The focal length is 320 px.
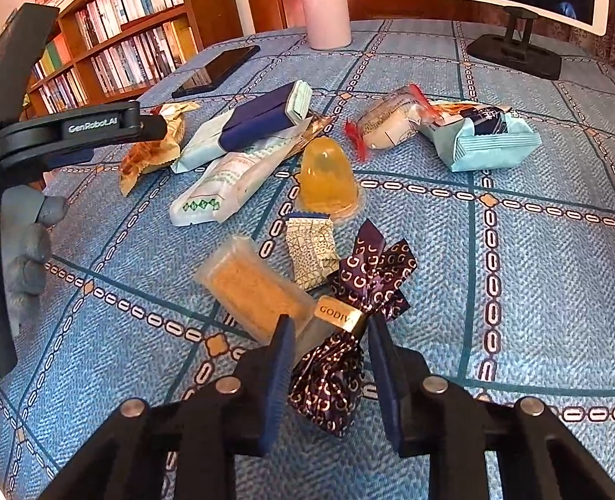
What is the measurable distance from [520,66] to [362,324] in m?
0.403

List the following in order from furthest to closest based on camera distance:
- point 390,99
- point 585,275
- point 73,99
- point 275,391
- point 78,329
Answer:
point 73,99, point 390,99, point 78,329, point 585,275, point 275,391

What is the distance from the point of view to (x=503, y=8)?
0.869ft

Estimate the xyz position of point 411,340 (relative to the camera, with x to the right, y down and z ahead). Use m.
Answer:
(0.047, 0.042, 0.137)

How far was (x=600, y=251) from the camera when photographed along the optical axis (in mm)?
136

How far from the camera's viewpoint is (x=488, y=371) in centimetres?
11.9

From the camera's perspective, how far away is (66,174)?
0.327m

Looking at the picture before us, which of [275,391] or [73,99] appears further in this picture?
[73,99]

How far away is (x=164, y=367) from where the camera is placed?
0.151 meters

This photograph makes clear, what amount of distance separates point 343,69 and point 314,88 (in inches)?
2.43

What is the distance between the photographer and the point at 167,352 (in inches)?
6.19

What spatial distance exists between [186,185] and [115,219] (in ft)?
0.234

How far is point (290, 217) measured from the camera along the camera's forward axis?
0.638 ft

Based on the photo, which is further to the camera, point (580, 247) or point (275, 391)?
point (580, 247)

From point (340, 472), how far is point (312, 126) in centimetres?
22.6

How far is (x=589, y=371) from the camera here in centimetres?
10.2

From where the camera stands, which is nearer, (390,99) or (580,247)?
(580,247)

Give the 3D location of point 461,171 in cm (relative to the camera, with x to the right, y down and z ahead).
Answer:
(9.9, -5.1, 18.8)

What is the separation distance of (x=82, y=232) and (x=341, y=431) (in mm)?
265

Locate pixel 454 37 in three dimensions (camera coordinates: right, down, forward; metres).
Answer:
(0.229, -0.340, 0.392)

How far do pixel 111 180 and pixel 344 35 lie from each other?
363mm

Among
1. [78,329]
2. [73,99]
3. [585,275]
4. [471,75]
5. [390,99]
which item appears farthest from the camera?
[73,99]

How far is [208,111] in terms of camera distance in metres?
0.331
